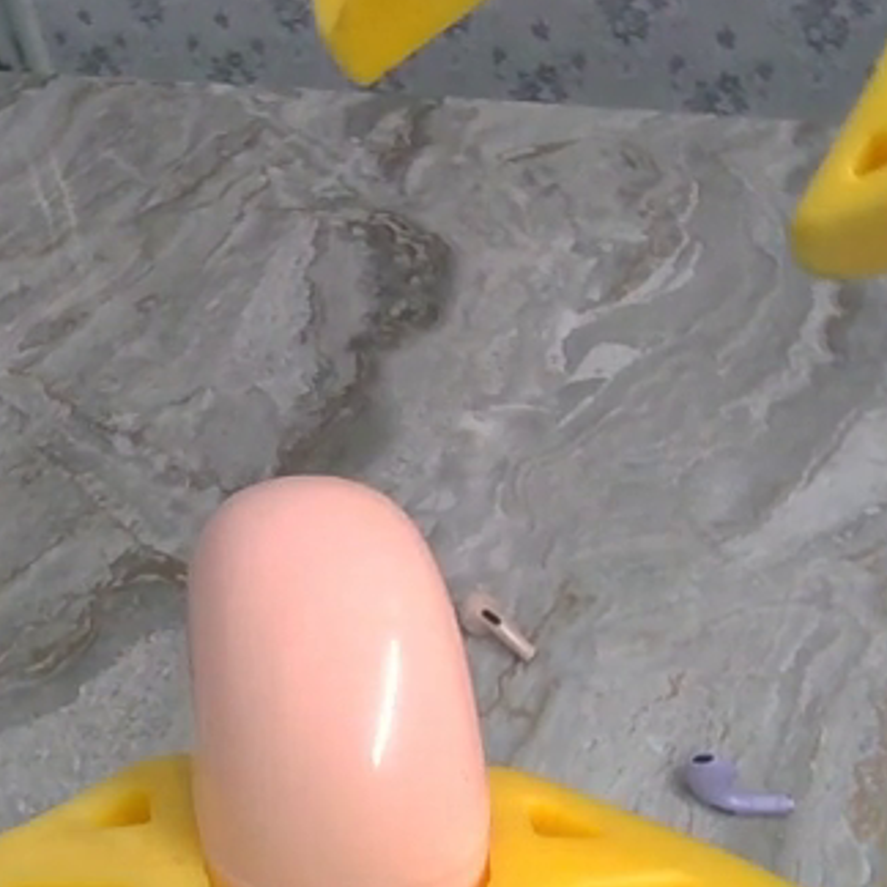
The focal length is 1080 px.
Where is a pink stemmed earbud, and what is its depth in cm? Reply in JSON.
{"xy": [707, 773], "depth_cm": 33.2}
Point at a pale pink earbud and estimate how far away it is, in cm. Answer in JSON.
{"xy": [483, 611], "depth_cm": 39.0}
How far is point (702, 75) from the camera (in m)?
0.683
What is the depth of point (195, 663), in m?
0.077
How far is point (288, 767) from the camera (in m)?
0.068
